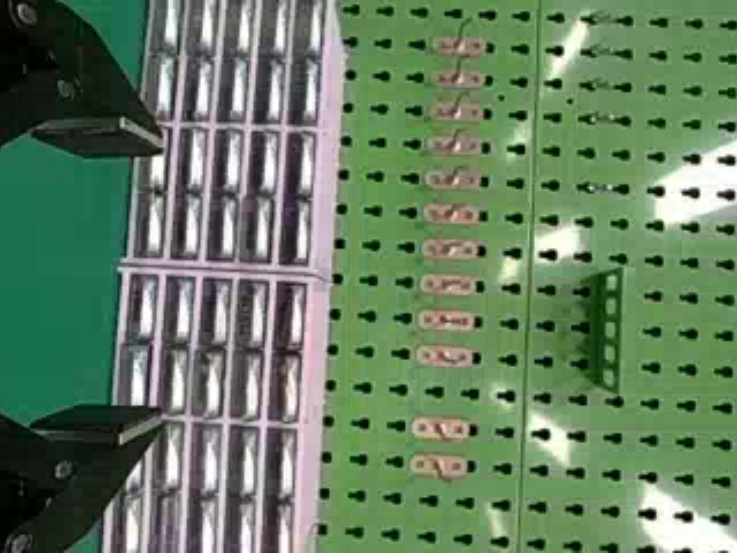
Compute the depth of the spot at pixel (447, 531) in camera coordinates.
672mm.

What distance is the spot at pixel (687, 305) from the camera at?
677mm.

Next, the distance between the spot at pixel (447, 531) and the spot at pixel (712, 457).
376mm.

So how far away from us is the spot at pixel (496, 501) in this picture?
674mm.

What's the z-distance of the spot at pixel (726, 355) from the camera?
669mm.

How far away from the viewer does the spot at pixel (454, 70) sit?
719mm.

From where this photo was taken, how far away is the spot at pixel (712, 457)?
659mm.

